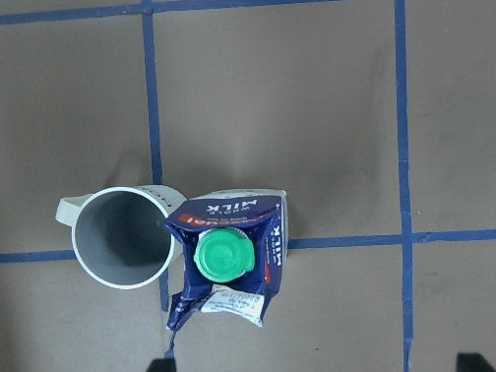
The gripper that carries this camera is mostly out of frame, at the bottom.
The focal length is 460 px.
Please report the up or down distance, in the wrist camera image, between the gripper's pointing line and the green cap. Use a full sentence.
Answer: In the tool frame, the up-or-down offset from the tool line to the green cap is 0.015m up.
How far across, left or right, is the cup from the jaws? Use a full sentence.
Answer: With respect to the gripper tips, the lateral displacement of the cup is 0.163m left.
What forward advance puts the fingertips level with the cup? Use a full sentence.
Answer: Only counting the approach direction, the cup is forward of the fingertip plane by 0.281m.
